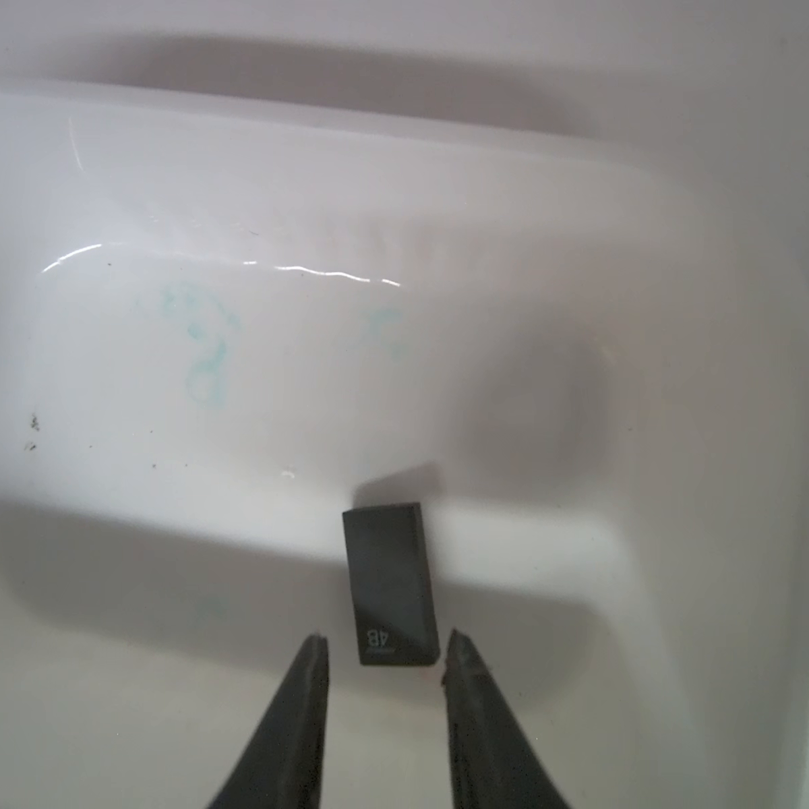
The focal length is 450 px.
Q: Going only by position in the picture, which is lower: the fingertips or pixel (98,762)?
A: Pixel (98,762).
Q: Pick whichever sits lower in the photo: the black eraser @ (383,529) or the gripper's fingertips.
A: The gripper's fingertips.
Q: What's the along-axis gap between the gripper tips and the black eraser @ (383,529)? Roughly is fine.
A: 5 cm.
